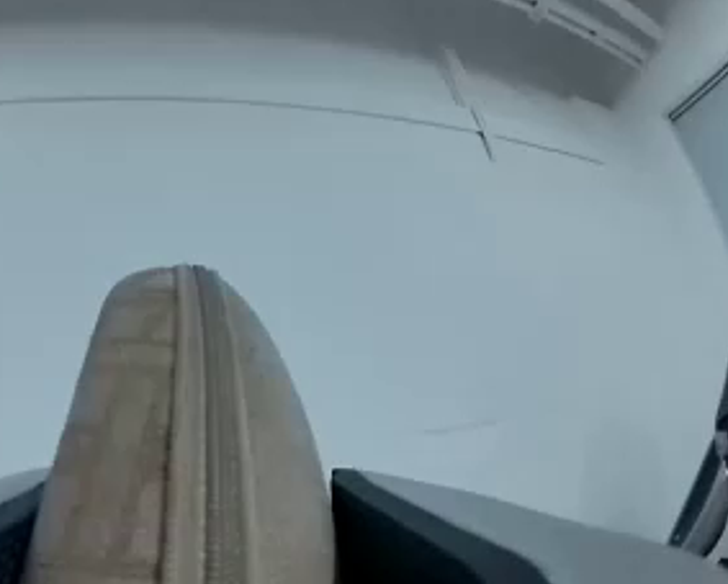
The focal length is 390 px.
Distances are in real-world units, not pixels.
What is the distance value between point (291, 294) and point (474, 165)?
0.90m

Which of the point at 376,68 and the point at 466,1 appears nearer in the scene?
the point at 376,68

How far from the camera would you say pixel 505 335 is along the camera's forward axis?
127.6cm

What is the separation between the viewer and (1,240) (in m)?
0.69

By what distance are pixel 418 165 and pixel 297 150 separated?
1.415ft

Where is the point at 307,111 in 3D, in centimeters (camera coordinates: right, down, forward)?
(-16.1, -60.8, 124.9)

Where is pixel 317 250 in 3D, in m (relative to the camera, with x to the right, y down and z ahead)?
(-0.124, -0.115, 1.087)

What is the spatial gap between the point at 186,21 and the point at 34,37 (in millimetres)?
609

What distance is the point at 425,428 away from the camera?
105.6 cm

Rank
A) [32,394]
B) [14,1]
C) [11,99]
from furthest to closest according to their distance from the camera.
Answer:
[14,1] → [11,99] → [32,394]

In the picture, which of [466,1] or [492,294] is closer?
[492,294]

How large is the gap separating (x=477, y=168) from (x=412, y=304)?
65.7 centimetres

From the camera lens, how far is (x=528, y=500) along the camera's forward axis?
113.2cm

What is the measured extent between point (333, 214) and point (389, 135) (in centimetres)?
43.1

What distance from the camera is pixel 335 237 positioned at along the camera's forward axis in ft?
3.69

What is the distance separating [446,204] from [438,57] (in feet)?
2.87

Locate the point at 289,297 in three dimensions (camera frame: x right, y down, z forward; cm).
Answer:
(-19.0, 1.4, 100.6)

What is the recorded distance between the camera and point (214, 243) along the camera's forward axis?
96.2cm

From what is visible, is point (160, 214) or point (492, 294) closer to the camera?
point (160, 214)

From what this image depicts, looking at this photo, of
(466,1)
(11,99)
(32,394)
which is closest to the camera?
(32,394)

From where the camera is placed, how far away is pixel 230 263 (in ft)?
3.16

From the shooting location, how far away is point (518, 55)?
205.9 cm

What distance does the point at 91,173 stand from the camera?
0.86 m
